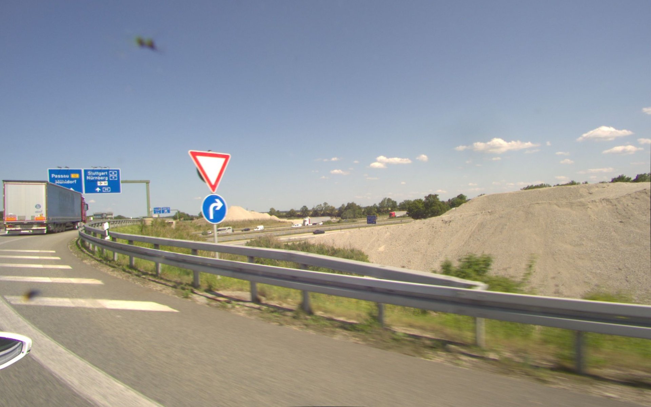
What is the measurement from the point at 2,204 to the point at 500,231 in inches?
1556

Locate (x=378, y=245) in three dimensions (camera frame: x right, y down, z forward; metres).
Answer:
(7.08, 4.65, 44.74)

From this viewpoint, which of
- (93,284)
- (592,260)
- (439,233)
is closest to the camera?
(93,284)

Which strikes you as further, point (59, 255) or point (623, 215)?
point (623, 215)

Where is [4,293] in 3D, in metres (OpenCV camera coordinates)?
(-6.27, 1.57, 6.50)

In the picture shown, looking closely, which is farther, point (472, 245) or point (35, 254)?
point (472, 245)

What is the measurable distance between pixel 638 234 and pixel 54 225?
1763 inches

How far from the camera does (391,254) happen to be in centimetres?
3945

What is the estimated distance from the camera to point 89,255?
12.6 m

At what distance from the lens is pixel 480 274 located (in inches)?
327

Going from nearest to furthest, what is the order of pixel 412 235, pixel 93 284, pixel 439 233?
1. pixel 93 284
2. pixel 439 233
3. pixel 412 235

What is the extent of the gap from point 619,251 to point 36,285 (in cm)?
3101

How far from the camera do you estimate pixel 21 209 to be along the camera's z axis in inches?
977

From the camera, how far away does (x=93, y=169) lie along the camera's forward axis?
55896 millimetres

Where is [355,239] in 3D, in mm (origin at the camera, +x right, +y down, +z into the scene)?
(4540, 4320, 50894)

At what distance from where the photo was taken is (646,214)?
24.9 meters

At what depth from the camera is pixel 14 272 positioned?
8.82 meters

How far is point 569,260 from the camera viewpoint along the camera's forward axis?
23872 mm

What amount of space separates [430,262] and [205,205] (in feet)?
95.1

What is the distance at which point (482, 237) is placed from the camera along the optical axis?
101 feet

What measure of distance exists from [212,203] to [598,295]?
24380 mm

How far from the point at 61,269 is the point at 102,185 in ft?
184

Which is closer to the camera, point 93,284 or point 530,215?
point 93,284
